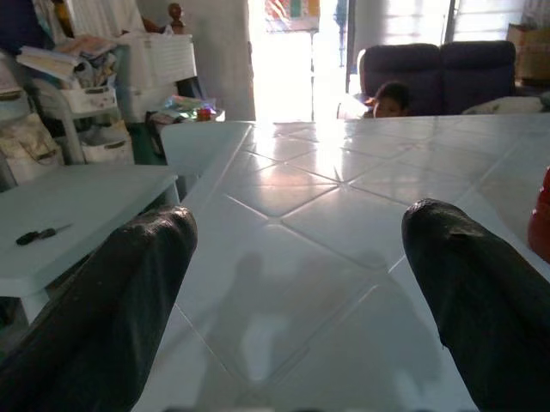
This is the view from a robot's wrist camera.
The photo places the spot at column 498, row 260 at a depth of 2.7 in.
The photo places the spot at column 5, row 82 at a depth of 46.9 in.
The photo places the spot at column 232, row 251 at a depth of 9.9 in.
The photo places the spot at column 333, row 185 at a depth of 14.4 in.
